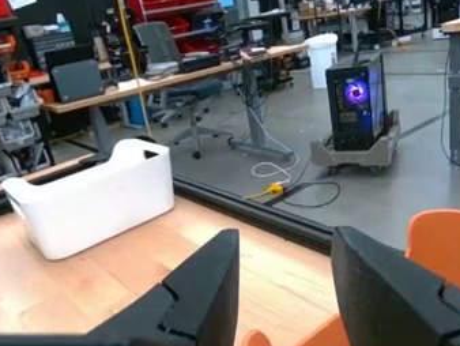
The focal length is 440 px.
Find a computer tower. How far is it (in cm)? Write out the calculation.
Position in the image: (355, 75)
Edge pixels: (354, 58), (361, 150)
Size in pixels = √((361 - 354)² + (150 - 58)²) = 92 px
Physical size ≈ 56.3 cm
Distance = focal length · physical size / size in pixels = 440 · 56.3 / 92 = 269.3 cm
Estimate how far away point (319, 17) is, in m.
4.994
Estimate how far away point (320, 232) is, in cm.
45.5
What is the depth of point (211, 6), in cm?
507.7
